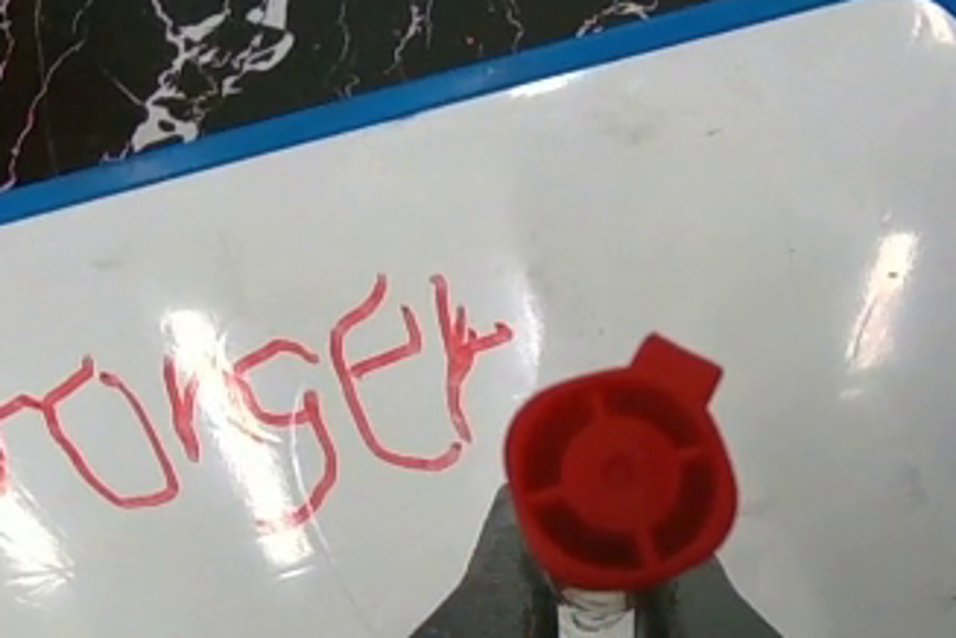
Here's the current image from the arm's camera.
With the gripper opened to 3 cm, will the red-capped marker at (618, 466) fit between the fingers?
Yes
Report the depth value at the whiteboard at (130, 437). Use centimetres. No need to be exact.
23 cm, roughly.
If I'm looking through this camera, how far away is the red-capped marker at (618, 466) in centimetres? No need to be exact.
8 cm or so.
